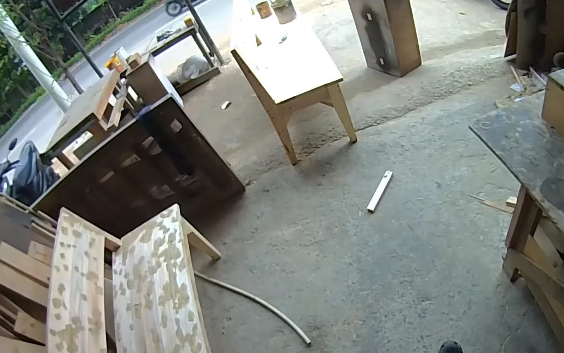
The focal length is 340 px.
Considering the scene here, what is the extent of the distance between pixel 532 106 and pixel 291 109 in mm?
1280

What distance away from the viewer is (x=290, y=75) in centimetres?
190.5

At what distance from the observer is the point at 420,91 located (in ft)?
6.967

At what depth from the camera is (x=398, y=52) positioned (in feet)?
7.244

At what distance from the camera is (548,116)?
699 mm

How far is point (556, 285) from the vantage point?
0.761m

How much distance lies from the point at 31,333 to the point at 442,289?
1924mm

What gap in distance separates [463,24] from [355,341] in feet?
9.780

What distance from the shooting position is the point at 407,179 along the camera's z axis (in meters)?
1.734

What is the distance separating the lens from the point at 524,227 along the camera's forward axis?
3.020ft

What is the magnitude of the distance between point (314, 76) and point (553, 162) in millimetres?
1389

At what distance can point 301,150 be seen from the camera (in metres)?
2.169

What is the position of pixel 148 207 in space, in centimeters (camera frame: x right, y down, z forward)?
(-84.8, 18.0, 202.9)

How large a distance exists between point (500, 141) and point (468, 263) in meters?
0.801

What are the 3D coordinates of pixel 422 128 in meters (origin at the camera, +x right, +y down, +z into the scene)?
(0.838, -0.304, 1.909)

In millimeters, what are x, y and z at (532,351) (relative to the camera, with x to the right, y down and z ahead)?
(1017, 690, 964)

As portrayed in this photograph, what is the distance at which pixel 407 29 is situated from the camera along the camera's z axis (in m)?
2.152
